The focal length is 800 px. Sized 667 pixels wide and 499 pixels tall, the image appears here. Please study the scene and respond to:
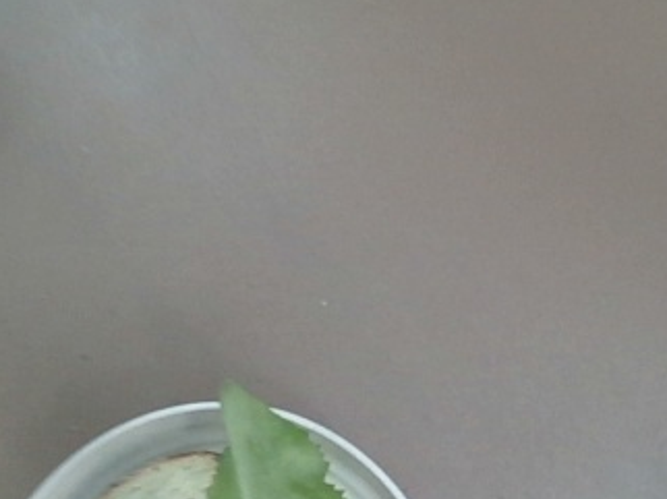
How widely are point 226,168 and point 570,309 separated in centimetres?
18.3

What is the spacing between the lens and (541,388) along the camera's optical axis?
1.141 ft

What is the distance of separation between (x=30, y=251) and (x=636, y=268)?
0.30 m

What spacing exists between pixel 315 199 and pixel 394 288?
0.06 meters

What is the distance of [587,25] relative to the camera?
1.350 feet

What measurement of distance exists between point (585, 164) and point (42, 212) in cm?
27.4

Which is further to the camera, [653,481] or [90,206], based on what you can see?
[90,206]

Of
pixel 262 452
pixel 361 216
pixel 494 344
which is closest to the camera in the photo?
pixel 262 452

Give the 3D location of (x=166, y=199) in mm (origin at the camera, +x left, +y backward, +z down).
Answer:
(84, -413, -24)

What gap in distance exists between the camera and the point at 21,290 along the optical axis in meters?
0.41

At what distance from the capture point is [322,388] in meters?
0.36

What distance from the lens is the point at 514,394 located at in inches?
13.74

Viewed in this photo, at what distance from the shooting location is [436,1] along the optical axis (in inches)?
17.00

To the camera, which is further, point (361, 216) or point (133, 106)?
point (133, 106)

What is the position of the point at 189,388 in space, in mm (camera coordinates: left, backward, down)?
(67, -374, 65)

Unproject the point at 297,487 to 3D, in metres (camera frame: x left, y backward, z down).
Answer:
(0.014, -0.315, 0.096)

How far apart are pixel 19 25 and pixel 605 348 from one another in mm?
363

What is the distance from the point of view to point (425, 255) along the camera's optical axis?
0.38 metres

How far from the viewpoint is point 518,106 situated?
15.78 inches

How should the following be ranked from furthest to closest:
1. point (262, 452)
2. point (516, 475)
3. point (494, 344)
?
point (494, 344) > point (516, 475) > point (262, 452)

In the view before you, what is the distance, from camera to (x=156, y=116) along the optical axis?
0.43 meters

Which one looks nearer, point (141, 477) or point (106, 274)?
point (141, 477)

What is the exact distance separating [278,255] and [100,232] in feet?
0.31
